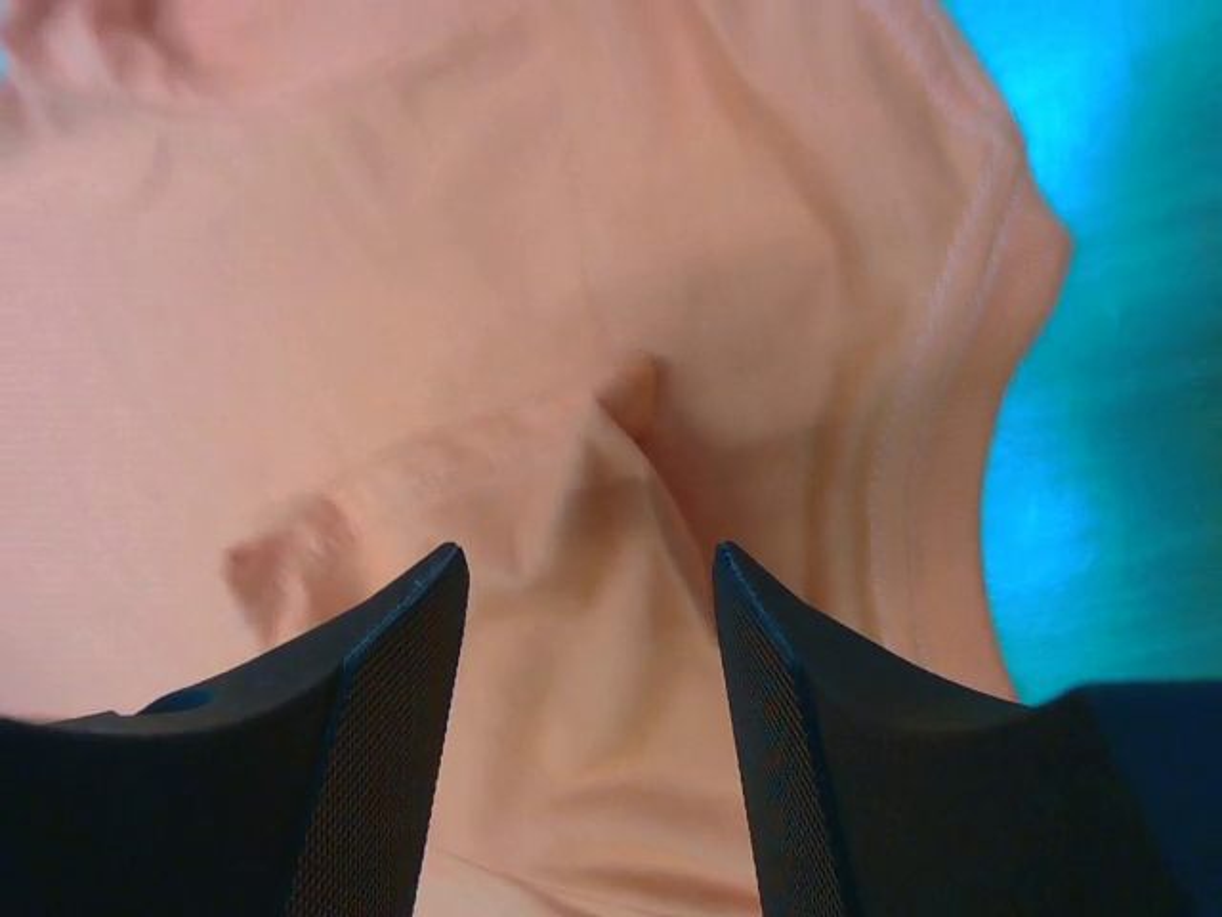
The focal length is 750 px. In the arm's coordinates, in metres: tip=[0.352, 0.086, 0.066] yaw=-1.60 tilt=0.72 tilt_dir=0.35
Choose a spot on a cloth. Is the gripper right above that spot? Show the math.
Cloth: at (579, 291)
Spot straight below the gripper: (650, 499)
Gap right in the picture ~ -0.018 m
Gap up in the picture ~ 0.054 m
Picture right, in the arm's axes = (cos(yaw), sin(yaw)) = (cos(-1.60), sin(-1.60)) = (-0.029, -1.000)
Picture up, in the arm's axes = (-sin(yaw), cos(yaw)) = (1.000, -0.029)
Move = gap right * picture right + gap up * picture up = -0.018 * (-0.029, -1.000) + 0.054 * (1.000, -0.029) = (0.055, 0.016) m
New position = tip + move = (0.352, 0.086) + (0.055, 0.016) = (0.407, 0.102) m
Length of the move = sqrt(0.055**2 + 0.016**2) = 0.057 m
Lined up (within 0.02 m)? 0.057 >= 0.02, so no
